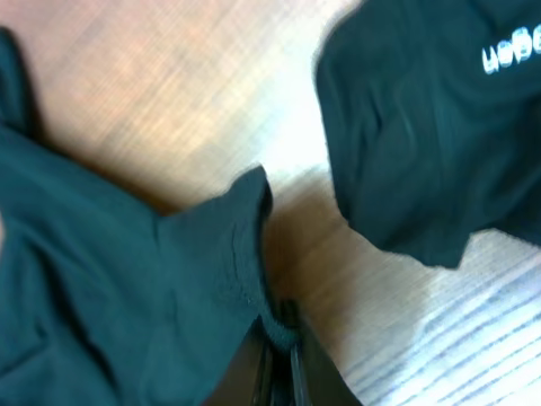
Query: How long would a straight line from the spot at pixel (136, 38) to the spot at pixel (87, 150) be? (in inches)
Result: It's about 4.6 in.
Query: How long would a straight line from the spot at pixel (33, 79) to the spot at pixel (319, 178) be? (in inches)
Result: It's about 12.6 in.
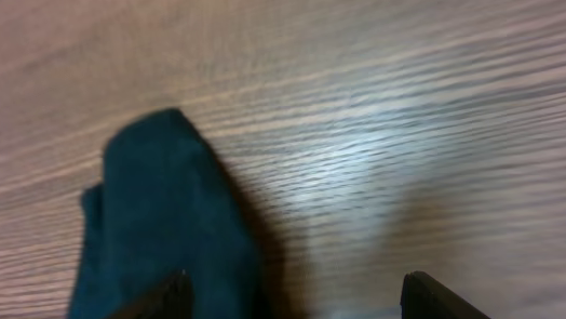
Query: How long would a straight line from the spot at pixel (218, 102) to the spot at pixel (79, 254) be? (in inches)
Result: It's about 5.2 in.
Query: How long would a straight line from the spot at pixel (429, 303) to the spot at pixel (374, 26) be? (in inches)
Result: It's about 5.7 in.
